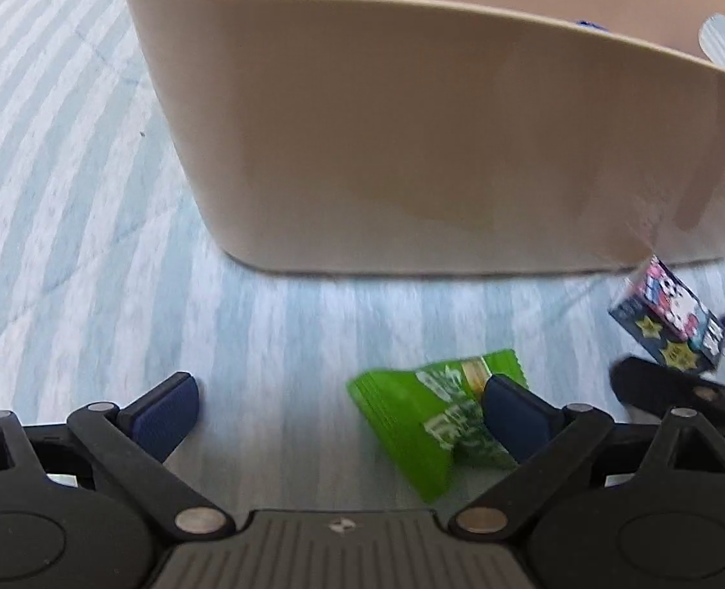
<question>Where along the depth axis is the point at (147, 449), counting from the camera?</question>
<answer>104 mm.</answer>
<question>Where along the depth axis is the point at (446, 377), counting from the camera?</question>
<answer>151 mm.</answer>
<question>Where along the depth axis is the point at (47, 112), counting from the camera?</question>
<answer>186 mm.</answer>
<question>Where along the depth axis is the point at (209, 351), counting from the camera?</question>
<answer>155 mm.</answer>
<question>Where along the depth axis is the point at (419, 282), counting from the camera?</question>
<answer>178 mm.</answer>
<question>Where along the depth axis is the point at (702, 234), counting from the camera?</question>
<answer>163 mm.</answer>
<question>the camera and the point at (584, 171) less than 250 mm apart?</question>
<answer>Yep.</answer>
